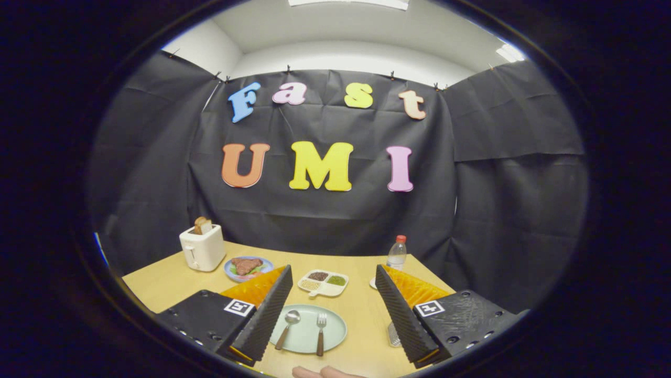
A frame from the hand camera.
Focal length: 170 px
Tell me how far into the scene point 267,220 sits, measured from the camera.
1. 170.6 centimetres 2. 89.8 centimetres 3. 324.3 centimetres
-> 2
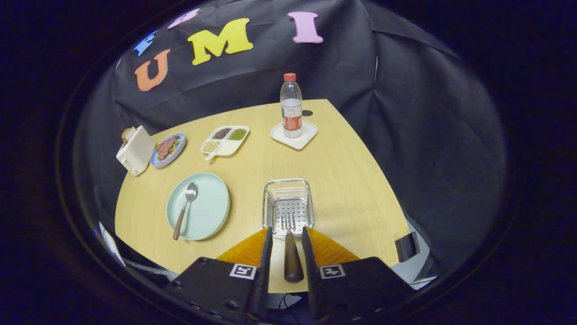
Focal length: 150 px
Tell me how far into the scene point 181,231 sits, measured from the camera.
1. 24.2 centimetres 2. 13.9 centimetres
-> 1
